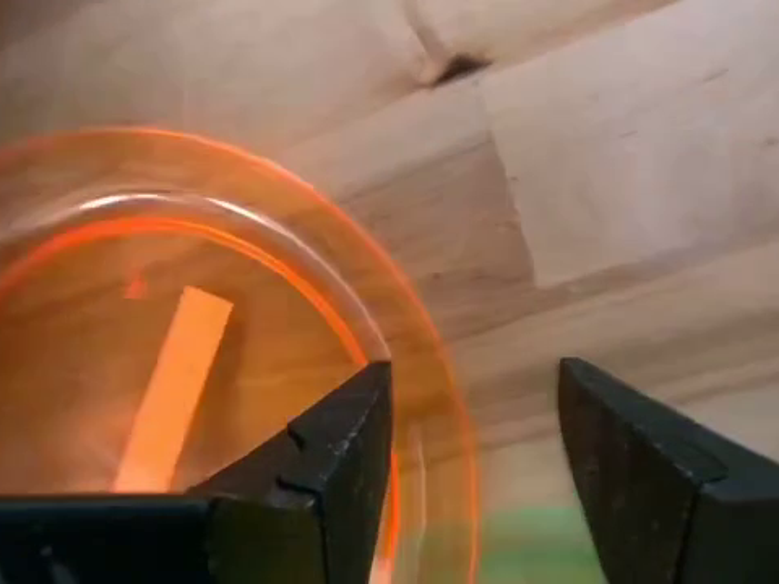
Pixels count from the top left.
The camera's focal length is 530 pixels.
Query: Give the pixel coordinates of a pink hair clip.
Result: not in view
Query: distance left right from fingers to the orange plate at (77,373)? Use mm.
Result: left: 103
